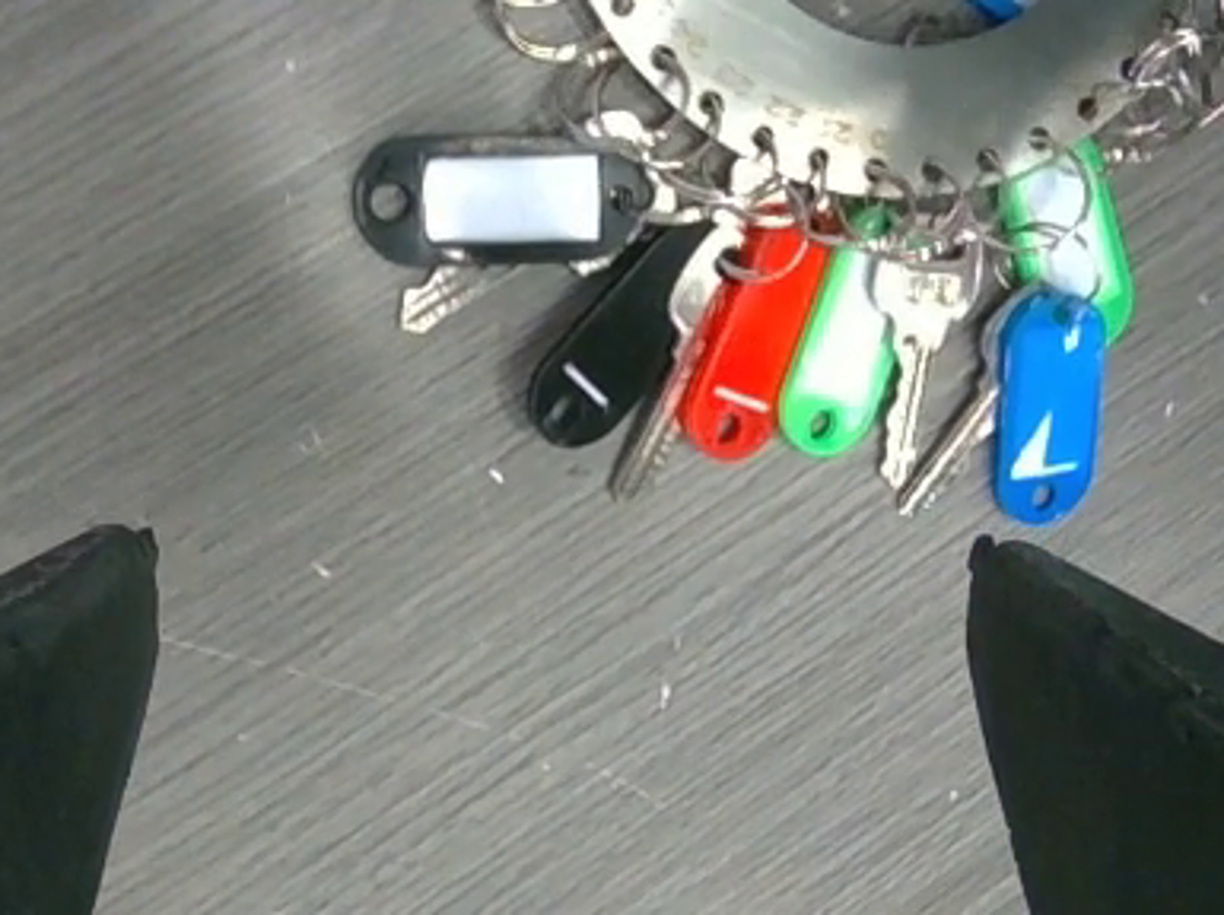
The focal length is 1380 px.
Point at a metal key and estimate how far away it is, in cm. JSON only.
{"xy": [653, 436], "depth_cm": 25.0}
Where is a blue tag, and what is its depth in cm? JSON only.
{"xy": [1053, 332], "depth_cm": 26.5}
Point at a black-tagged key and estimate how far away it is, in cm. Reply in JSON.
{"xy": [475, 198], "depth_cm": 23.0}
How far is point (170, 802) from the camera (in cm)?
23.9
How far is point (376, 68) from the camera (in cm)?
22.5
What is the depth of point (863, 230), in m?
0.251
